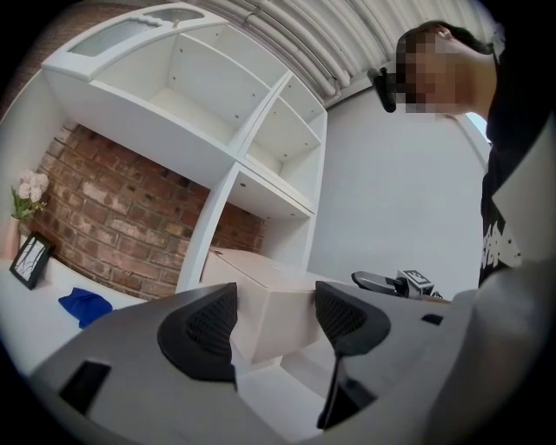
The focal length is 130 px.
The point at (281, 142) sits 531 millimetres from the camera.
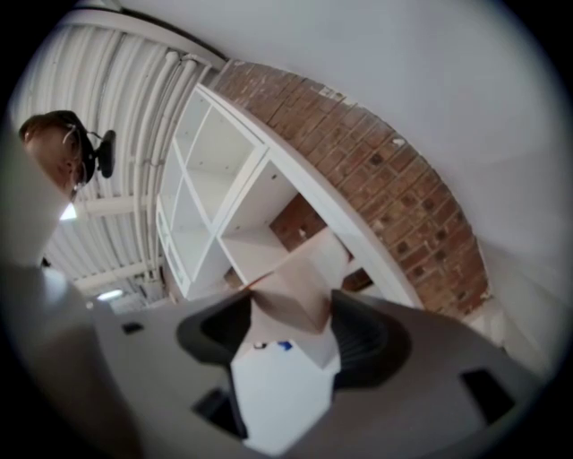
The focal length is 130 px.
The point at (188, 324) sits 41 millimetres from the camera.
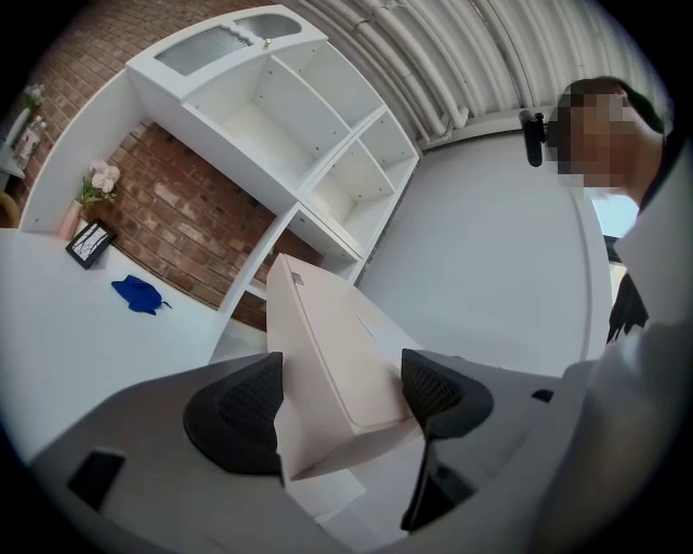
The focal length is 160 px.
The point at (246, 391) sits 51 millimetres from the camera.
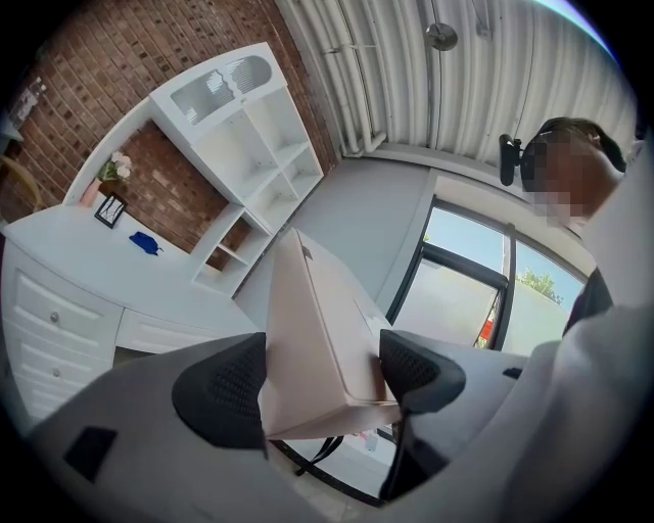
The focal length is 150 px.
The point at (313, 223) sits 1365 millimetres from the camera.
